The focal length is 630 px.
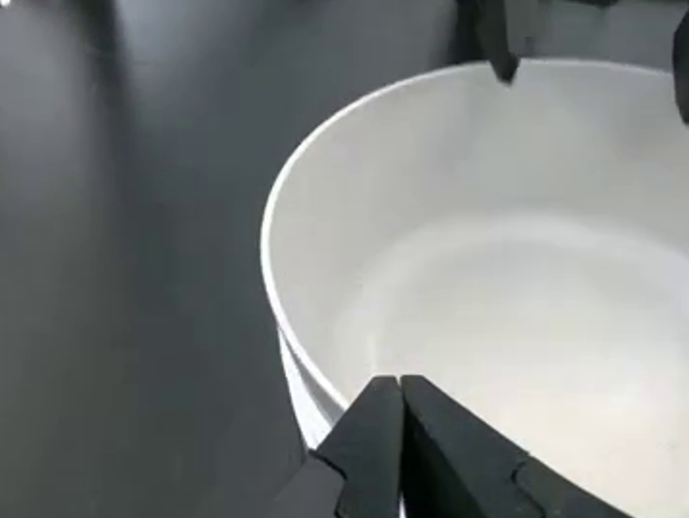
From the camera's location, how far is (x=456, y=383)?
19.1 centimetres

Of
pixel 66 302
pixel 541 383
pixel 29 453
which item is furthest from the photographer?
pixel 66 302

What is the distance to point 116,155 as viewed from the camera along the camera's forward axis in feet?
1.12

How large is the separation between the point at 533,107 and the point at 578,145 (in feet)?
0.06

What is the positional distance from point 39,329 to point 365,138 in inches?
6.93

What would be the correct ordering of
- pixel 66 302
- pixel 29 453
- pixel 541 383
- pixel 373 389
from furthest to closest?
pixel 66 302 > pixel 29 453 > pixel 541 383 > pixel 373 389

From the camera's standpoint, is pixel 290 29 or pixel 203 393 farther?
pixel 290 29

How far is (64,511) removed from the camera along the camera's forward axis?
222mm

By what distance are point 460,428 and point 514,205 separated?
0.14 m

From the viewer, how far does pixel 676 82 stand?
0.568 feet

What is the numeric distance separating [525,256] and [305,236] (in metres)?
0.08

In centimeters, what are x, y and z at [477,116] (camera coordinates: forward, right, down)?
(20.2, 4.2, -4.5)

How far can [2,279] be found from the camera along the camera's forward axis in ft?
0.94

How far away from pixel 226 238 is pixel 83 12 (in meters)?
0.23

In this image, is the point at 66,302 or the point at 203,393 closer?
the point at 203,393

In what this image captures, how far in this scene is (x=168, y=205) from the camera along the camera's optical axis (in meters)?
0.32

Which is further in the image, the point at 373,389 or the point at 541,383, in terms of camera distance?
the point at 541,383

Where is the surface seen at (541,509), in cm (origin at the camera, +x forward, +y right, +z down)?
(6.1, 1.9, 2.5)

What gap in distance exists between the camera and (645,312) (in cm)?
19.7

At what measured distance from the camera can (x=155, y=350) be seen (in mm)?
266

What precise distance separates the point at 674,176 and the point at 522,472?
156 mm

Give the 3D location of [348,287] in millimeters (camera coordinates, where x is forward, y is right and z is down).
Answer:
(194, 1, 9)

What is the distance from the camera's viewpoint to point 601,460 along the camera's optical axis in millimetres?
176
